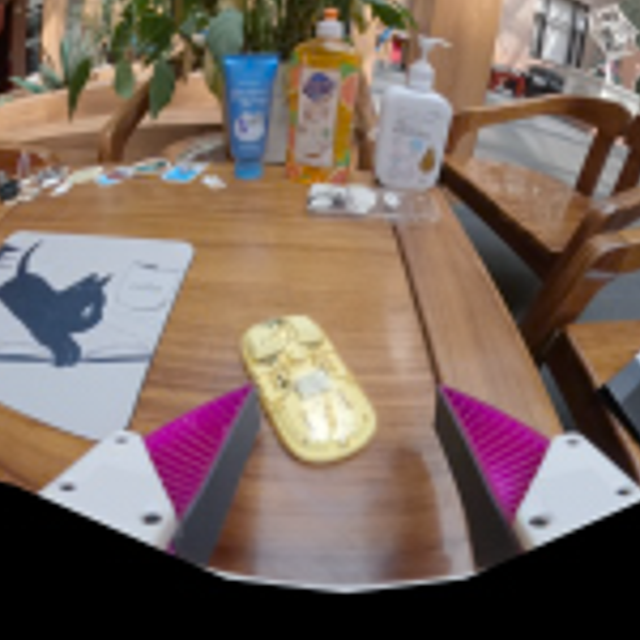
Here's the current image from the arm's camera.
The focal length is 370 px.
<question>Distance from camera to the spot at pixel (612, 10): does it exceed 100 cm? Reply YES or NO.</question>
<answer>YES</answer>
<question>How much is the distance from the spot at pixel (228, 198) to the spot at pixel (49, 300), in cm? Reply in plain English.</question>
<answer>roughly 23.8 cm</answer>
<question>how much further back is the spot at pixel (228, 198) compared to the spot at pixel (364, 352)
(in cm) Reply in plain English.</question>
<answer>Around 15.1 cm deeper.</answer>
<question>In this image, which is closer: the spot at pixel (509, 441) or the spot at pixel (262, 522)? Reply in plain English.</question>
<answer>The spot at pixel (509, 441) is nearer.</answer>
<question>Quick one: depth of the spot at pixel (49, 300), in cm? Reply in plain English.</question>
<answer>That's 26.1 cm.</answer>
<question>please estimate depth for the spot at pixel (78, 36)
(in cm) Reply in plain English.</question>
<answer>Depth: 341.6 cm.</answer>
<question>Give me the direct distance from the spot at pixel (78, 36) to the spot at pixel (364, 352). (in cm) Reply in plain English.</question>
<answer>~641.3 cm</answer>
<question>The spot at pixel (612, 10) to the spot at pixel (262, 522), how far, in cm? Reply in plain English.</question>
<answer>About 675.9 cm apart.</answer>
